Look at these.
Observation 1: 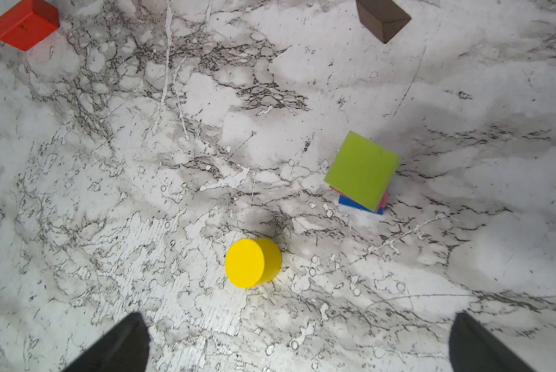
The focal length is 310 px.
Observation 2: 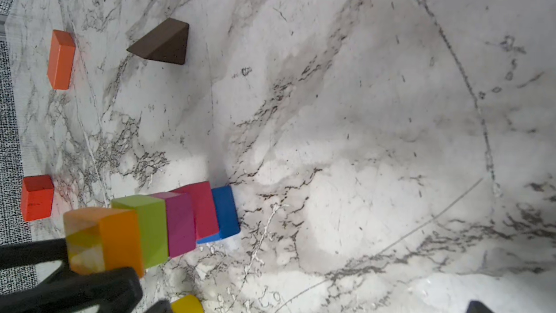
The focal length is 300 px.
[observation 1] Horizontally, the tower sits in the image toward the right.
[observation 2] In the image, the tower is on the left.
